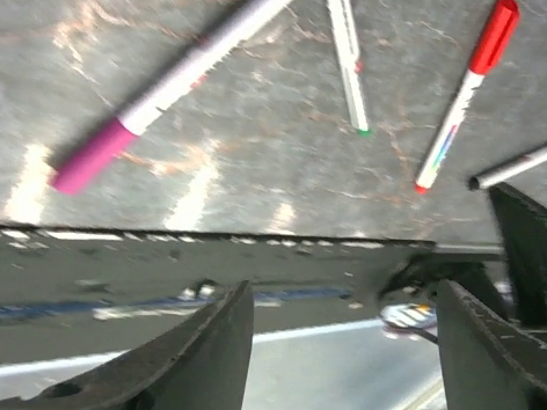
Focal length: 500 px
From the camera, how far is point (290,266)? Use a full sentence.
The depth of point (290,266) is 0.372 metres.
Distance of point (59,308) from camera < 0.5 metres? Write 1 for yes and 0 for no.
1
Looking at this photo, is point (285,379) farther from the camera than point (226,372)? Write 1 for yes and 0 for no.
1
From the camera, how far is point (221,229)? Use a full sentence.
The distance between the lens and point (221,229) is 0.310 metres.
